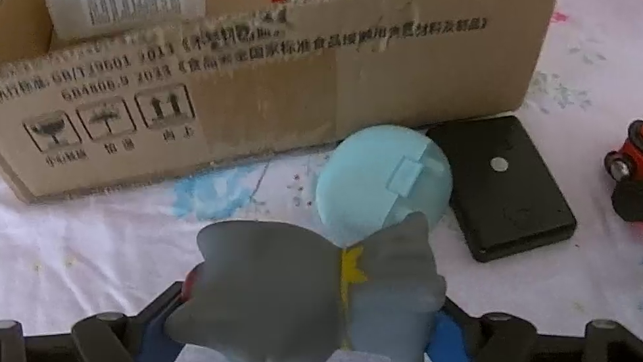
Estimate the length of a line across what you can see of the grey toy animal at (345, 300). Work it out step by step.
Real span ≈ 6.5 cm
Edges: (181, 305), (444, 298)
Span in the image = sqrt((444 - 181)^2 + (305 - 298)^2) = 263 px
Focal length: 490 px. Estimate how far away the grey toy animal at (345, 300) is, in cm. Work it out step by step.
Distance = focal length * real span / span in the image = 490 * 6.5 / 263 = 12.1 cm
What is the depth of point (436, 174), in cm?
18.7
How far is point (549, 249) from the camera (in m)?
0.185
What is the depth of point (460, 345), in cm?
10.4
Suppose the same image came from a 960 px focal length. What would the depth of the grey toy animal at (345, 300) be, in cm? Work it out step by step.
Distance = focal length * real span / span in the image = 960 * 6.5 / 263 = 23.7 cm
